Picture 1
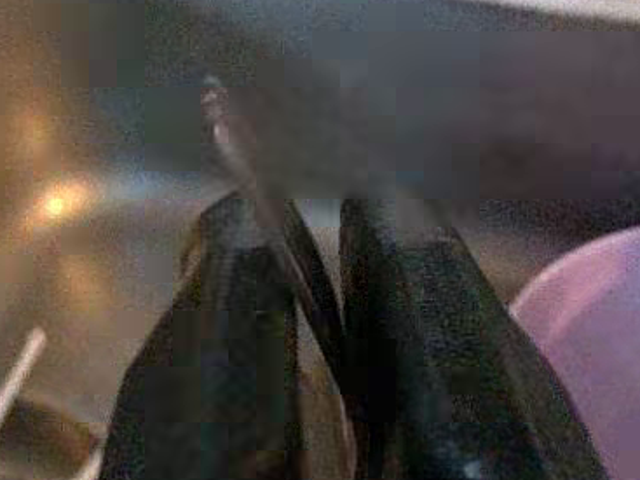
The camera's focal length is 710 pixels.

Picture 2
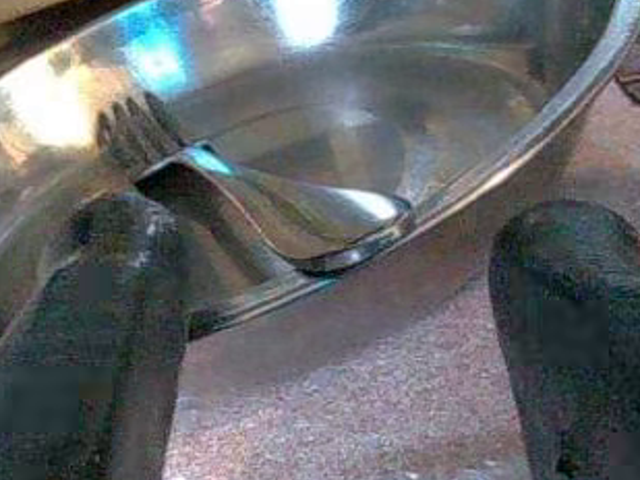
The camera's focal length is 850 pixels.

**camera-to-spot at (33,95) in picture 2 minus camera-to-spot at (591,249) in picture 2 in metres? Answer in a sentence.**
Behind the spot at (591,249) in picture 2, at a greater camera distance, sits the spot at (33,95) in picture 2, by 0.135m.

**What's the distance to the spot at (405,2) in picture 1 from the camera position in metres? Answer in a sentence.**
The spot at (405,2) in picture 1 appears at a camera distance of 0.252m.

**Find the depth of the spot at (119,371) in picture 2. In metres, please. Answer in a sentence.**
The spot at (119,371) in picture 2 lies at roughly 0.070m from the camera.

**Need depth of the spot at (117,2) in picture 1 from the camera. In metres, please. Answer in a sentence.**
The distance from the camera to the spot at (117,2) in picture 1 comes out to 0.276m.

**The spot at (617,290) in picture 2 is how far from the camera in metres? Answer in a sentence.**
In camera coordinates, the spot at (617,290) in picture 2 has a depth of 0.079m.

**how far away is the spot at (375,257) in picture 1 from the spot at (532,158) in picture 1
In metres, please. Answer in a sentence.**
Measured in 3D, the distance from the spot at (532,158) in picture 1 to the spot at (375,257) in picture 1 is 0.222m.

